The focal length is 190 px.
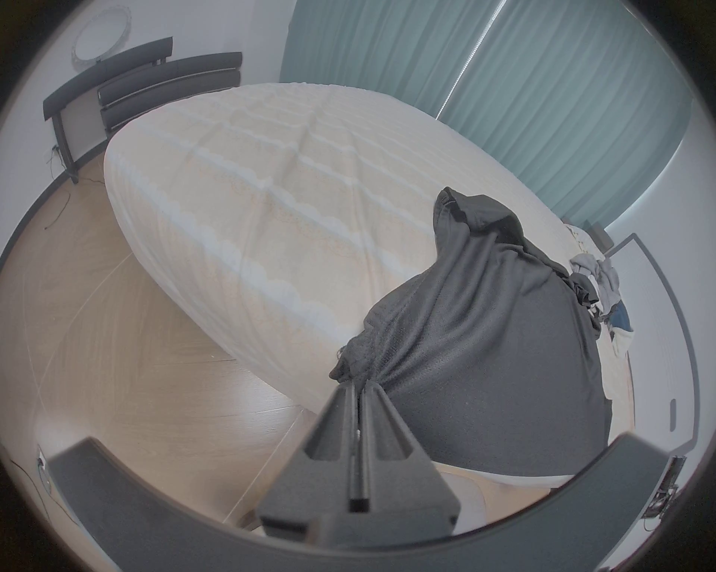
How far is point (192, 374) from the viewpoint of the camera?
372mm

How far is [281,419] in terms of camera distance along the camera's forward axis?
39.4 centimetres

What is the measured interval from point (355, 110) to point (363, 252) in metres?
0.493

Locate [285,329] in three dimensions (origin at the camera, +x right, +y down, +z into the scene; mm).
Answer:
(-48, 29, 123)

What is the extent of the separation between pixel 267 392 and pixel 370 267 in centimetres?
45.1

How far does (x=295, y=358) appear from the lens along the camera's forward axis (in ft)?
0.420

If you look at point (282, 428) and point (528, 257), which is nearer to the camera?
point (528, 257)

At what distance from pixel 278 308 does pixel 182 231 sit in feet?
0.364

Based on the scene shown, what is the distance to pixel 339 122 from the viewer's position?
304 millimetres

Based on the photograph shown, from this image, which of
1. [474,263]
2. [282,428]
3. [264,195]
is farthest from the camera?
[282,428]

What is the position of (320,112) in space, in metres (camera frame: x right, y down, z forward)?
(-0.077, -0.359, 0.312)

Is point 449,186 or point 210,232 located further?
point 449,186

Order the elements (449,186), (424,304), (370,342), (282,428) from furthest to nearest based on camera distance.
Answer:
(282,428), (449,186), (424,304), (370,342)

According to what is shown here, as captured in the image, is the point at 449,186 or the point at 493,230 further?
the point at 449,186

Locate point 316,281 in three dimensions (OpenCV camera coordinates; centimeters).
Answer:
(-2.9, -0.3, 13.4)

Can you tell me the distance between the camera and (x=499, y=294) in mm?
165

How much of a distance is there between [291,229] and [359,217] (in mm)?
64

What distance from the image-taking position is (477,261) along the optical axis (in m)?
0.184

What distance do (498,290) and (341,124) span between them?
1.250 feet

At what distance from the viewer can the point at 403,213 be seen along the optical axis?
0.204 metres

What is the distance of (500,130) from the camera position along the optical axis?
95.2 centimetres

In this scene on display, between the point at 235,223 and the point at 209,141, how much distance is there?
168 mm

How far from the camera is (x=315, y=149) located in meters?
0.220
